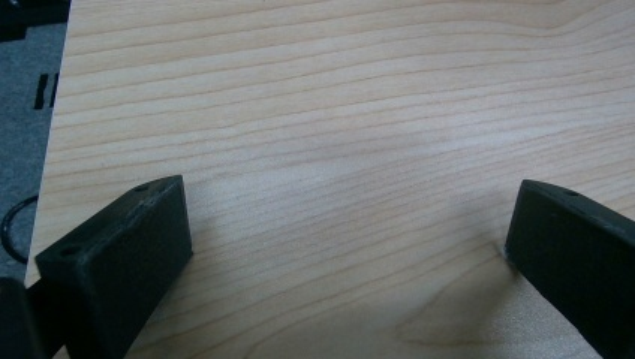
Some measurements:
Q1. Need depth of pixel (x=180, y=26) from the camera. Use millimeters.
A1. 138 mm

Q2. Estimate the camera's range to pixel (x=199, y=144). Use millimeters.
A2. 114 mm

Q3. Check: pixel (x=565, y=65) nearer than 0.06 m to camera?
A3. no

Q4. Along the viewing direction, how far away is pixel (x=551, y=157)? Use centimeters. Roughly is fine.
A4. 11 cm

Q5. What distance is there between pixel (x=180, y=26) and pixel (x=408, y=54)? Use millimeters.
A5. 96 mm

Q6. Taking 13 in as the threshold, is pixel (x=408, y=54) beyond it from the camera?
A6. no

